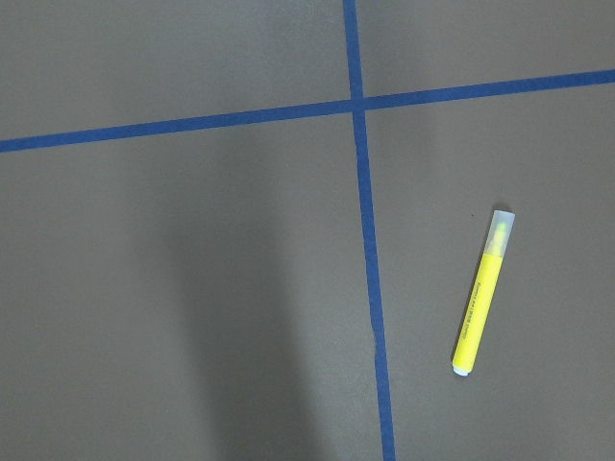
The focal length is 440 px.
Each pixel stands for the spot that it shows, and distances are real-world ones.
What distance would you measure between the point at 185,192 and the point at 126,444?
0.225 m

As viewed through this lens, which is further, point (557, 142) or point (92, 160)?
point (92, 160)

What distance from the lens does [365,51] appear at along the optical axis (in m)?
0.353

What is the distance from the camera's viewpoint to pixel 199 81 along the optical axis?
362mm

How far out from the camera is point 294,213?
36.4 cm

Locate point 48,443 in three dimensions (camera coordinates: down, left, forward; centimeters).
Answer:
(18.9, 22.8, 38.8)

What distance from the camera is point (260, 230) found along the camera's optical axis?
14.41 inches

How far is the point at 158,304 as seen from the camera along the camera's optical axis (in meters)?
0.375

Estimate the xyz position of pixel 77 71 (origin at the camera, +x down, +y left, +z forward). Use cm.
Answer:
(-13.1, 19.2, 36.8)

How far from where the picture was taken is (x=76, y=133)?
1.215 ft

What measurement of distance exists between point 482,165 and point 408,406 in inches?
8.09

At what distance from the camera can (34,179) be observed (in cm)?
37.6

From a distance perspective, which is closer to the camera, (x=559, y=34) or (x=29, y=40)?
(x=559, y=34)

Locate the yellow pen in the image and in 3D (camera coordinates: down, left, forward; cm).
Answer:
(483, 293), at (5.1, -13.8, 34.7)

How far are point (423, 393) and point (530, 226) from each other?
0.161 metres

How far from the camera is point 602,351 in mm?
354

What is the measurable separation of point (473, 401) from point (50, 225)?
38.3 centimetres
